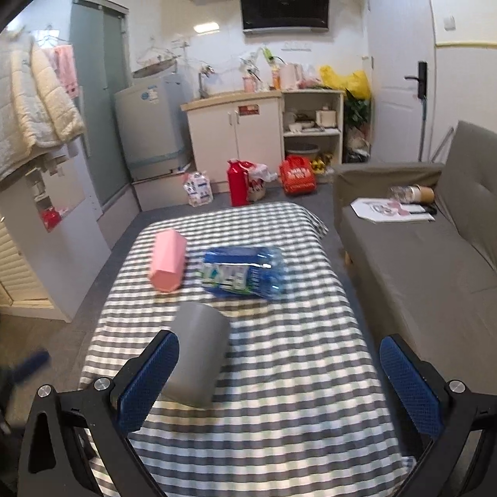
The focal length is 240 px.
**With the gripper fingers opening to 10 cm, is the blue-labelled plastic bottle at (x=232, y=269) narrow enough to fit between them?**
Yep.

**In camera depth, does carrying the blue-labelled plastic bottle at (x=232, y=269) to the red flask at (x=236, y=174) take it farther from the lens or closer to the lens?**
Farther.

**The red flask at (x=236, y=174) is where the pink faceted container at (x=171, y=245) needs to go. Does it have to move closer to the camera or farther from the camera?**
Farther.

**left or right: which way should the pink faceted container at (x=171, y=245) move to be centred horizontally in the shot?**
Right.

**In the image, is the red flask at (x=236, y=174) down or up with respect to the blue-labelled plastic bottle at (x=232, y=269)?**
Up.

